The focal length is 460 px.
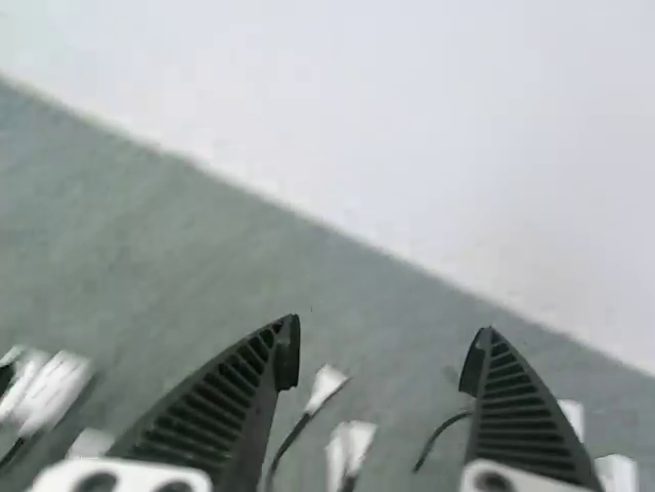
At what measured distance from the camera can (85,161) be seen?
21.33 inches

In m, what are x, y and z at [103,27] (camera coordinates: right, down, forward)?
(-0.215, -0.202, 0.427)

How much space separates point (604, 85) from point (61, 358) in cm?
47.8

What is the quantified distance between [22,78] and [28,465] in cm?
40.9

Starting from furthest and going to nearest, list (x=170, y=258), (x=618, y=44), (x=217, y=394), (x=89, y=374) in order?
1. (x=170, y=258)
2. (x=89, y=374)
3. (x=618, y=44)
4. (x=217, y=394)

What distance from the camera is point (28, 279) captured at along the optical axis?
0.430 metres

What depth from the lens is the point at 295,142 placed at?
45.6cm

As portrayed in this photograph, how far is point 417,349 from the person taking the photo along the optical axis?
0.471 m

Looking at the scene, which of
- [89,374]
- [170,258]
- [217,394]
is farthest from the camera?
[170,258]

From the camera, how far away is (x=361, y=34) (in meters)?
0.359

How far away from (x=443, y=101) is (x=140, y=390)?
346 mm

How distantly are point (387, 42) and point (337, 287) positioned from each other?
25.0 centimetres

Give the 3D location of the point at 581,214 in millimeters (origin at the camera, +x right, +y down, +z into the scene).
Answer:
(218, -28, 413)

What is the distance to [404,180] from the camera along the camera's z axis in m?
0.447

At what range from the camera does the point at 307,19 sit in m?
0.363

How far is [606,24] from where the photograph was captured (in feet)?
1.012

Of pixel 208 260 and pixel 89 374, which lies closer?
pixel 89 374

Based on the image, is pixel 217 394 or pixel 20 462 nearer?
pixel 217 394

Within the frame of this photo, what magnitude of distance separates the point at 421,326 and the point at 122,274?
0.308 m

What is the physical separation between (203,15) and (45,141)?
0.291m

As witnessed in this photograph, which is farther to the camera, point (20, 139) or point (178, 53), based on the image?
point (20, 139)

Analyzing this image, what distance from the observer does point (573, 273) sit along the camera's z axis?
461 millimetres

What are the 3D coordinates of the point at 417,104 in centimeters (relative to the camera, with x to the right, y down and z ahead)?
(6.7, -11.9, 38.6)
